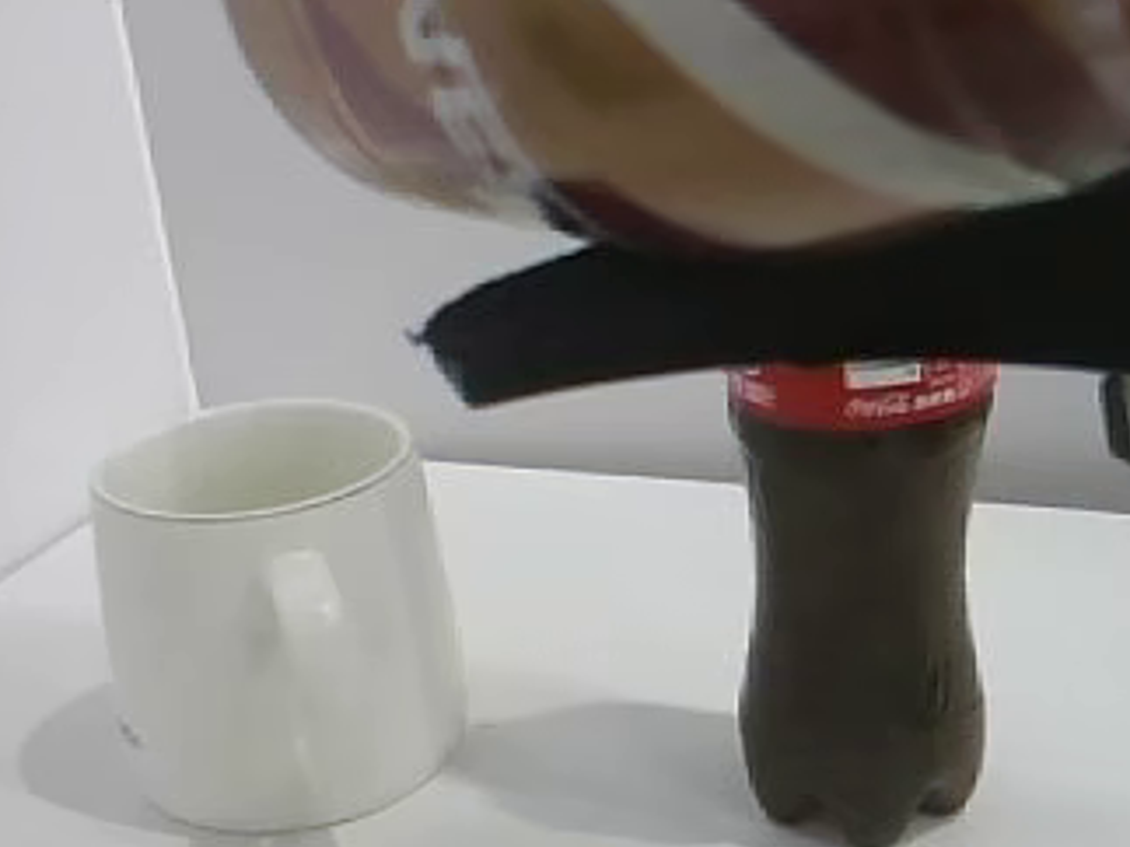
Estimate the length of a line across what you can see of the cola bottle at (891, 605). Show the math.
Physical size ≈ 5.2 cm
Edge pixels: (753, 605), (967, 605)
Size in the image = 967 - 753 = 214 px
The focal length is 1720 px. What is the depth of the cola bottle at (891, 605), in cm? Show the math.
Distance from the camera = focal length × physical size / size in the image = 1720 × 5.2 / 214 = 41.8 cm
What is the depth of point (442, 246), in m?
0.656
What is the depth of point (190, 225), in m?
0.680
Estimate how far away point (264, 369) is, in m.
0.702
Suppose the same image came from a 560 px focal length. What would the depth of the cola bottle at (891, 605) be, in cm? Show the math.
Distance from the camera = focal length × physical size / size in the image = 560 × 5.2 / 214 = 13.6 cm
